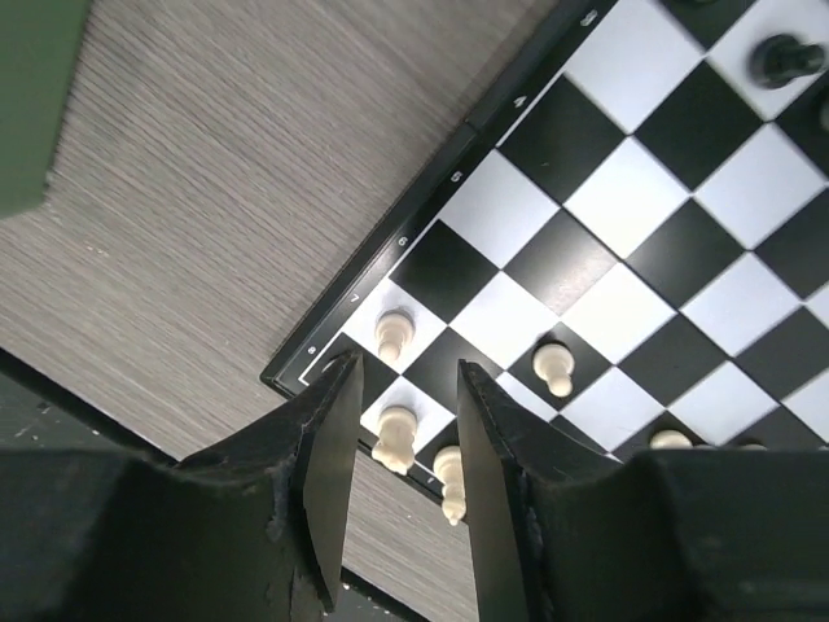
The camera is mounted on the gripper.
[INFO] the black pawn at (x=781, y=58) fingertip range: 0.150m
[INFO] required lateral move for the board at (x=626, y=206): right
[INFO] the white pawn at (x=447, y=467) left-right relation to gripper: right
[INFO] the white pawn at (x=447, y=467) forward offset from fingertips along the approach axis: 0.009m
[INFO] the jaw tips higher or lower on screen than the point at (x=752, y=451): higher
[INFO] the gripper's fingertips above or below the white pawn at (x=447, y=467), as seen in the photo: above
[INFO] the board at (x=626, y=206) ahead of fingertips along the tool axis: 0.063m
